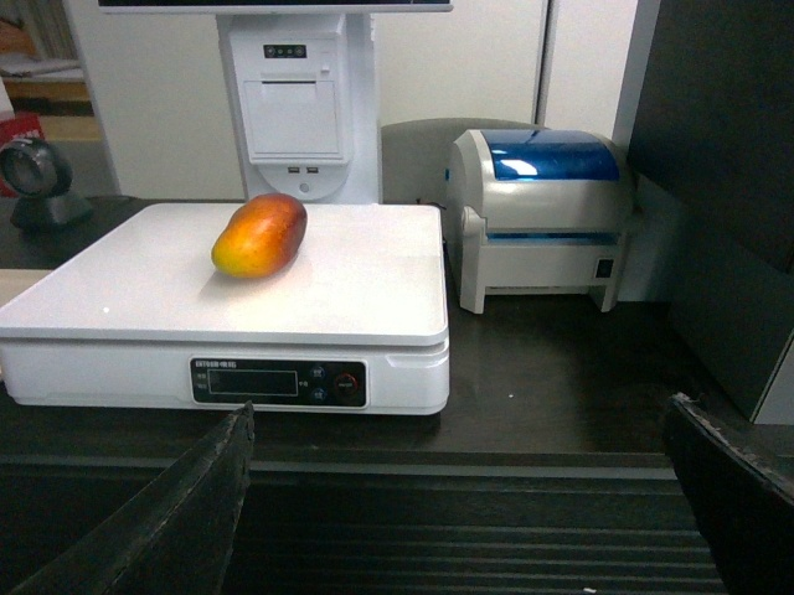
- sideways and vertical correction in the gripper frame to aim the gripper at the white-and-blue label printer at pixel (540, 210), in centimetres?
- Go 11.6 cm to the right and 9.3 cm down.
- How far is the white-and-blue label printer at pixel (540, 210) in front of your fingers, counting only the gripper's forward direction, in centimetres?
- 40.1 cm or so.
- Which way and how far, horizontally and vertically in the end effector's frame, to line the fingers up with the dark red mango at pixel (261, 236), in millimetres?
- In the tool frame, pointing the fingers straight at the dark red mango at pixel (261, 236) calls for a shift of 133 mm to the left and 83 mm down.
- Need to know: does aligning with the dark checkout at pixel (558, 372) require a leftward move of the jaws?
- no
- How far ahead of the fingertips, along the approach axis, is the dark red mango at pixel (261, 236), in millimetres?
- Estimated 304 mm.
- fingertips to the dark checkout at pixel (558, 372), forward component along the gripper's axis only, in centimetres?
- Approximately 29.9 cm.
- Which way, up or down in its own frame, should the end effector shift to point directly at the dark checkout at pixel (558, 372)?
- In the gripper frame, pointing straight at the dark checkout at pixel (558, 372) requires the gripper to move down.
